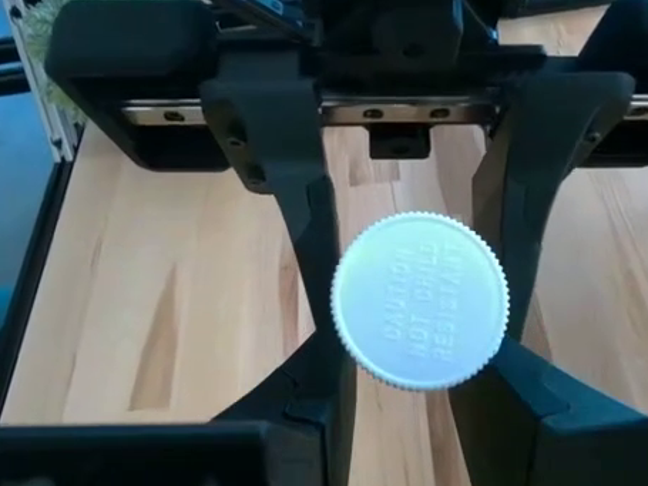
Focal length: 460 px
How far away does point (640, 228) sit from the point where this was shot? 32.6 centimetres.
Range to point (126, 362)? 36.0 centimetres.
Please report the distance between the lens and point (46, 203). 45.4 centimetres.
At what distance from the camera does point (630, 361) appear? 28.6 centimetres.
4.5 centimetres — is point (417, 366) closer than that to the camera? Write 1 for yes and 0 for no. 0
